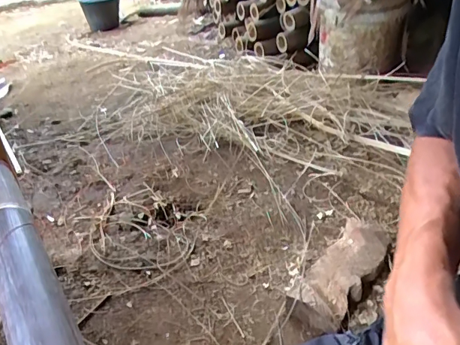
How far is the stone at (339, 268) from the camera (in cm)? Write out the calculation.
Edge pixels: (379, 225), (307, 309)
Physical size ≈ 23.1 cm
Size in pixels = √((379 − 307)² + (309 − 225)²) = 111 px
Focal length ≈ 440 px
Depth = focal length × physical size / size in pixels = 440 × 23.1 / 111 = 91.6 cm
